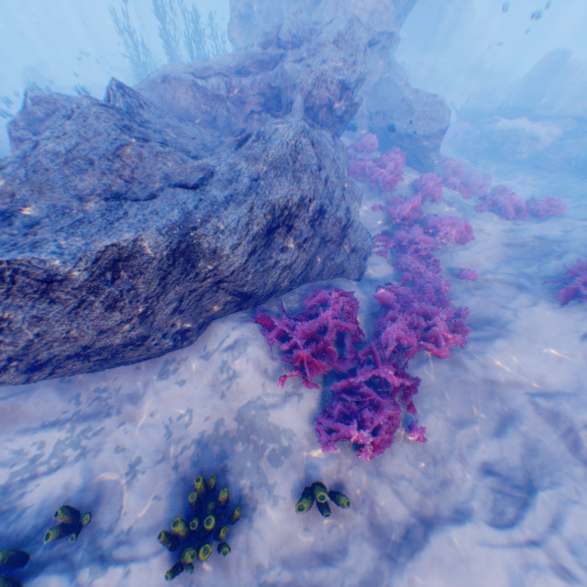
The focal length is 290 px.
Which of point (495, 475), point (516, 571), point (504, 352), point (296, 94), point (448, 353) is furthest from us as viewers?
point (296, 94)

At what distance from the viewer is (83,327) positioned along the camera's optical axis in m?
4.22

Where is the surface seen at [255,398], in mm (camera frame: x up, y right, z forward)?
(-1760, -638, 4918)

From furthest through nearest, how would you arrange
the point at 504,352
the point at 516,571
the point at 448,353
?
the point at 504,352 → the point at 448,353 → the point at 516,571

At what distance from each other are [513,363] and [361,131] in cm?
1229

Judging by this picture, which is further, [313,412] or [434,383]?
[434,383]

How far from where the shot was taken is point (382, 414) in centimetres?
457

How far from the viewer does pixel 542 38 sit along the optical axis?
47594 millimetres

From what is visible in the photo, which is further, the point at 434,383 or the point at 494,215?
the point at 494,215

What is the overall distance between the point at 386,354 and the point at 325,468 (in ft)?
7.56

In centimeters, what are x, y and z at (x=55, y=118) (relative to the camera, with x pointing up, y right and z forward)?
(441, -601, 741)

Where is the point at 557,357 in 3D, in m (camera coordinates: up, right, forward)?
(-1.34, 5.55, 6.17)

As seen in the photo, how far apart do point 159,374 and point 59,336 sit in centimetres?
180

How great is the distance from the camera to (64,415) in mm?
5055

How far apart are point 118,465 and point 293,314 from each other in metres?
3.81

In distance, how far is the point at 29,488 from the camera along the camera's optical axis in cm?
433

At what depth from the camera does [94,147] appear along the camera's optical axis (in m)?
4.97

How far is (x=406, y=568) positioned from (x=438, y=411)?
2.39 meters

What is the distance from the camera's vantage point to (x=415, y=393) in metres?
5.31

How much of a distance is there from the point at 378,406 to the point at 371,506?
1.44 m

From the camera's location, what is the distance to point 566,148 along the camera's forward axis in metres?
17.0

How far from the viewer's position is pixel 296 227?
18.9 feet
